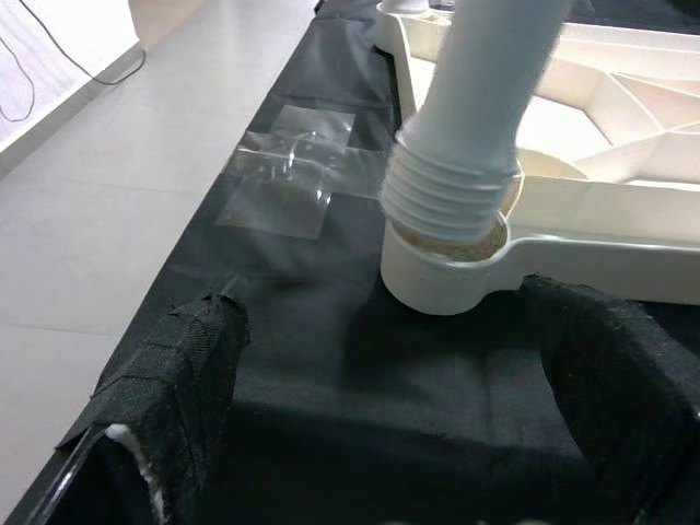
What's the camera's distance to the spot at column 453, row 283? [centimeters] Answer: 18.6 cm
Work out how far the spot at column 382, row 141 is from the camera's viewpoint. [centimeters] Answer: 31.2 cm
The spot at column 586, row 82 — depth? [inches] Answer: 14.7 in
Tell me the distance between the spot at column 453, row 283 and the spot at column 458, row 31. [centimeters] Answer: 9.5 cm
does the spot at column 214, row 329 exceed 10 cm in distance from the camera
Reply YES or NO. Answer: NO
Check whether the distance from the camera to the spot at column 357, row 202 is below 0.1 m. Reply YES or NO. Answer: NO
